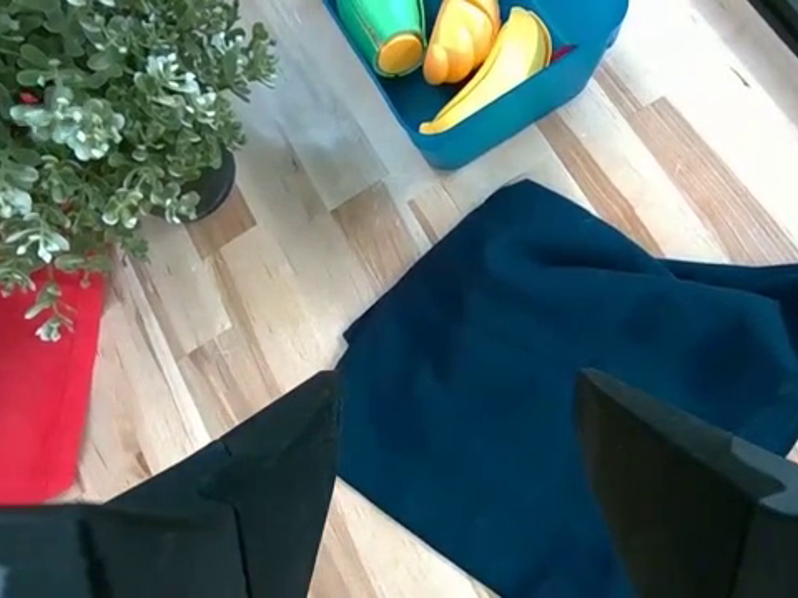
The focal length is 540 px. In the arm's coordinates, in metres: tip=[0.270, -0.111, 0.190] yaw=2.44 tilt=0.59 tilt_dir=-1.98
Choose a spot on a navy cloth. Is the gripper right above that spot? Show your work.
Navy cloth: at (519, 366)
Spot straight below the gripper: (499, 403)
Offset right in the picture ≈ 0.011 m
Offset up in the picture ≈ 0.020 m
Picture right, in the arm's axes = (cos(yaw), sin(yaw)) = (cos(2.44), sin(2.44)) = (-0.764, 0.645)
Picture up, in the arm's axes = (-sin(yaw), cos(yaw)) = (-0.645, -0.764)
Move = offset right × picture right + offset up × picture up = 0.011 × (-0.764, 0.645) + 0.020 × (-0.645, -0.764) = (-0.021, -0.008) m
Goal = tip + move = (0.270, -0.111) + (-0.021, -0.008) = (0.249, -0.119) m
Length of the move = √((-0.021)² + (-0.008)²) = 0.022 m
Lined up (within 0.02 m)? 0.022 ≥ 0.02, so no
